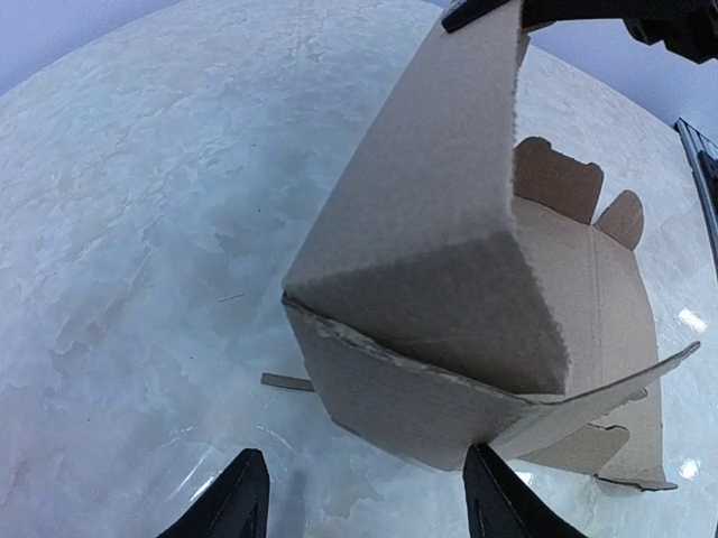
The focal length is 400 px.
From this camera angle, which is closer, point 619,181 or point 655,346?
point 655,346

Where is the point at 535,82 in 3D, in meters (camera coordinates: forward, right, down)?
(0.399, 0.206, -0.221)

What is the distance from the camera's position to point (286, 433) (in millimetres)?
155

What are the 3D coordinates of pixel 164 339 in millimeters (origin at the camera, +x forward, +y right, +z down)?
(168, -92, 32)

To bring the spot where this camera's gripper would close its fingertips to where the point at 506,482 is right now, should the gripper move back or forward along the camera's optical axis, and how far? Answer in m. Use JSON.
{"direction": "back", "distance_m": 0.023}

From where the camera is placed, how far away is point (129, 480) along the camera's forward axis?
0.425 feet

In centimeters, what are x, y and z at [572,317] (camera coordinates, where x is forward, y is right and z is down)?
(20.6, 12.3, 2.8)

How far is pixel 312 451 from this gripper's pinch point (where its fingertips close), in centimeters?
6.7

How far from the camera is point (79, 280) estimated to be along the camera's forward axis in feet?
0.577

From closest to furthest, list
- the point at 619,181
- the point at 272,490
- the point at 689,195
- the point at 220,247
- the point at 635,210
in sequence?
the point at 272,490 → the point at 220,247 → the point at 635,210 → the point at 619,181 → the point at 689,195

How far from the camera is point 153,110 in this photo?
0.264m

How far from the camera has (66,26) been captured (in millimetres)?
305

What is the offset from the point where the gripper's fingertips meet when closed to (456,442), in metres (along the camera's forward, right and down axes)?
(0.012, 0.027, -0.001)

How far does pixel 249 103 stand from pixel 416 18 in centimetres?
31.9

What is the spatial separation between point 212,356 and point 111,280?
7.3cm

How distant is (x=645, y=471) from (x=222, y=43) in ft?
1.600

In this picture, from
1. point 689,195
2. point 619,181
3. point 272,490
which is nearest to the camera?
point 272,490

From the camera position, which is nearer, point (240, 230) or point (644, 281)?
point (240, 230)

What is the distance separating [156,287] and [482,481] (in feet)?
0.563

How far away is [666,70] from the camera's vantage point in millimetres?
443

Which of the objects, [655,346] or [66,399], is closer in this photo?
[66,399]

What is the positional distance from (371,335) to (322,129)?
226mm

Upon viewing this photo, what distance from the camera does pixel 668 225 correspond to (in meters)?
0.291

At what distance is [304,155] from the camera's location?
9.98 inches

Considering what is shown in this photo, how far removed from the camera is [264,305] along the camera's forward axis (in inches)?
7.38

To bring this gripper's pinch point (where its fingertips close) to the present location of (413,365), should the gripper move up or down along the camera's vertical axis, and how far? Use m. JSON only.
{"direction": "up", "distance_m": 0.031}

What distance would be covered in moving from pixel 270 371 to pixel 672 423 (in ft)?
0.785
